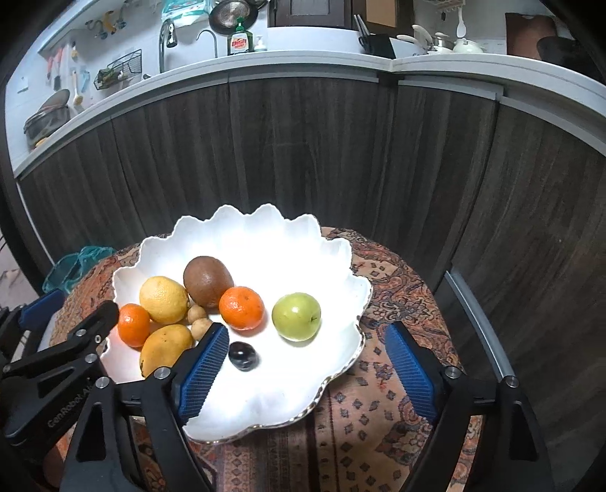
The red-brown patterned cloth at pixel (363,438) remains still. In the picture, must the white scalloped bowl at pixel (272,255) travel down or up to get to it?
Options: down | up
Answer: down
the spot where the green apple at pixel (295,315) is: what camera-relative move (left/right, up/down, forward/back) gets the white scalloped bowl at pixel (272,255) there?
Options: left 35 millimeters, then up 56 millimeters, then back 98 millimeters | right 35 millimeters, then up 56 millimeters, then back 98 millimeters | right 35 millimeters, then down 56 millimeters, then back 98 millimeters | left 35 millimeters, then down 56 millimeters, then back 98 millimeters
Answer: right 35 millimeters, then down 56 millimeters, then back 98 millimeters
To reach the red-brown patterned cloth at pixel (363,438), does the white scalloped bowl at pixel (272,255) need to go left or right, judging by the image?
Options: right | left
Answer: right
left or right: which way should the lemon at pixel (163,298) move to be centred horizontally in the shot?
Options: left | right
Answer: right
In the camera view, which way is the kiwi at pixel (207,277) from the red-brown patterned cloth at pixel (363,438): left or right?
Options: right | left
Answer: left
